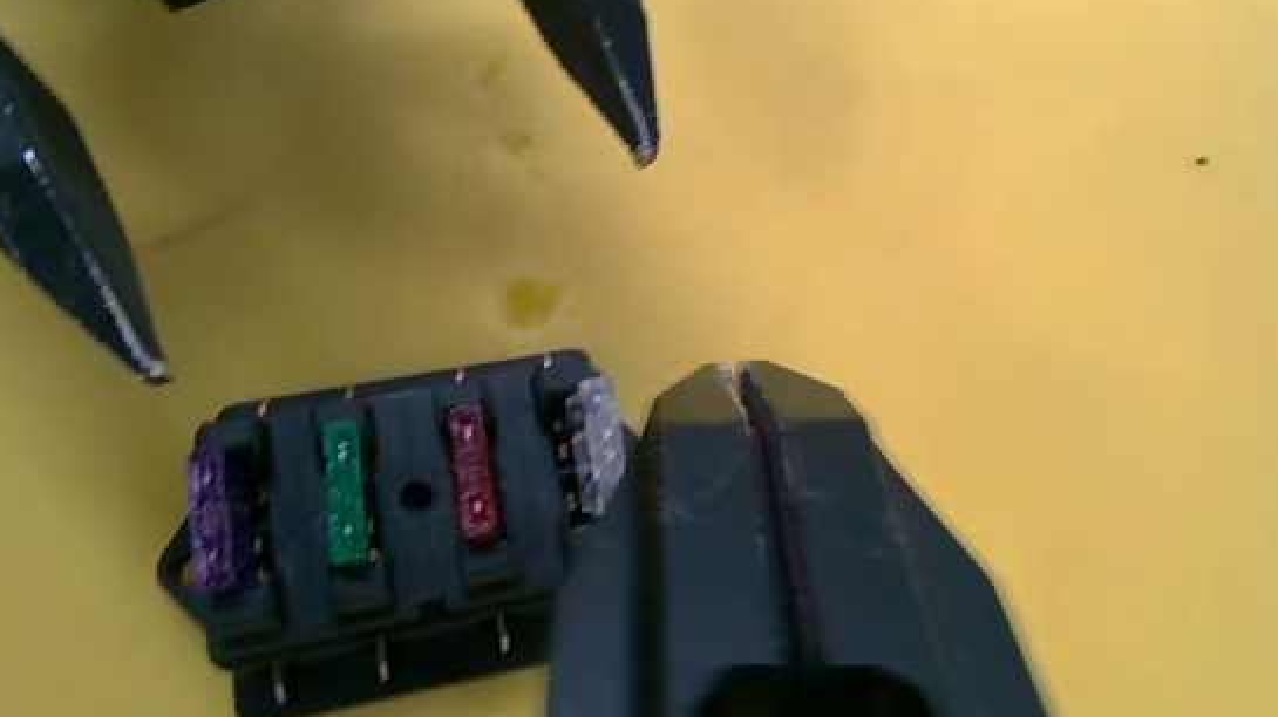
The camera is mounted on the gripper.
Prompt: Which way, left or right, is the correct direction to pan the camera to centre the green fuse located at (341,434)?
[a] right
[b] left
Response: b

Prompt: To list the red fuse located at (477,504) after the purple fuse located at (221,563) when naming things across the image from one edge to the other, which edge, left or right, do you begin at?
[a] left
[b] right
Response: a

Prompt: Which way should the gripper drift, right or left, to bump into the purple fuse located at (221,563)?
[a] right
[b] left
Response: b

